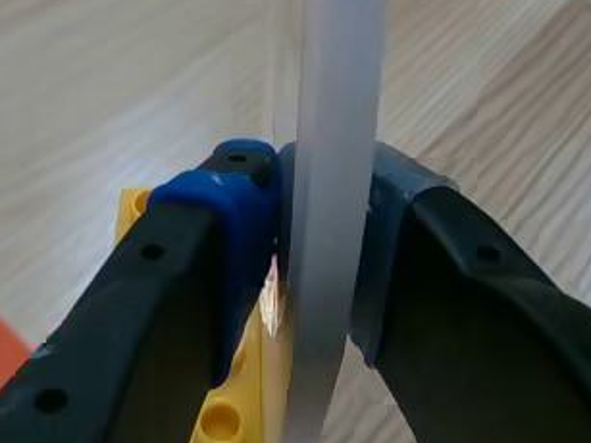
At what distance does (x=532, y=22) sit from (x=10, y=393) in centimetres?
31.7

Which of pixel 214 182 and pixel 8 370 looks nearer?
pixel 214 182

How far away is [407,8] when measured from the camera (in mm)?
341

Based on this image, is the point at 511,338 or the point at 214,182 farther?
the point at 214,182

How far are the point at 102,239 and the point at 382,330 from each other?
0.12 meters

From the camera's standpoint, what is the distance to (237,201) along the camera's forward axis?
0.14 meters

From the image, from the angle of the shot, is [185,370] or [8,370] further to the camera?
[8,370]

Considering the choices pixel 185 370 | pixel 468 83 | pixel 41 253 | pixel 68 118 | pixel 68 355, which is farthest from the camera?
pixel 468 83

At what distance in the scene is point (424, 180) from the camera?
0.14 metres

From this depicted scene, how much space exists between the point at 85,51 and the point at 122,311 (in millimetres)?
211

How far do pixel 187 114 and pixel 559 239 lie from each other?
137mm

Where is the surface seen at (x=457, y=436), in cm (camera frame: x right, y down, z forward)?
(2.4, 3.2, 12.1)

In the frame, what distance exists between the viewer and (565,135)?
300mm

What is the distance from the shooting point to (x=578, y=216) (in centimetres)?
27.3

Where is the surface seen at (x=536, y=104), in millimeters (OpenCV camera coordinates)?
(97, -48, 310)

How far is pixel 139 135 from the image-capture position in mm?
264

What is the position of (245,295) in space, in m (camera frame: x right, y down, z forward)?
(-0.010, 0.014, 0.144)

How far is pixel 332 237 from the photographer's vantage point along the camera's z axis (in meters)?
0.11

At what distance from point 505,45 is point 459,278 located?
0.24 m

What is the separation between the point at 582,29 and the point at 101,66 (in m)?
0.22

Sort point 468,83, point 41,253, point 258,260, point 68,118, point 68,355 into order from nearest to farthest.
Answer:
1. point 68,355
2. point 258,260
3. point 41,253
4. point 68,118
5. point 468,83

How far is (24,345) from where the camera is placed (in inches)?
8.14

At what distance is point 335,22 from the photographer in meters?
0.09
